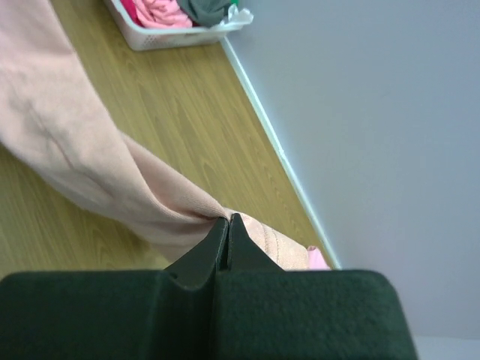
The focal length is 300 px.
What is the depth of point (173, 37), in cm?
71.9
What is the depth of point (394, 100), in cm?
59.9
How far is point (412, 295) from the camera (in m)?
0.686
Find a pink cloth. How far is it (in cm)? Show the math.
Location: (157, 14)
Edge pixels: (136, 14), (185, 14)
Apparent size = 185 - 136 = 49 px
Actual size ≈ 11.2 cm
Depth = focal length × actual size / apparent size = 300 × 11.2 / 49 = 68.6 cm
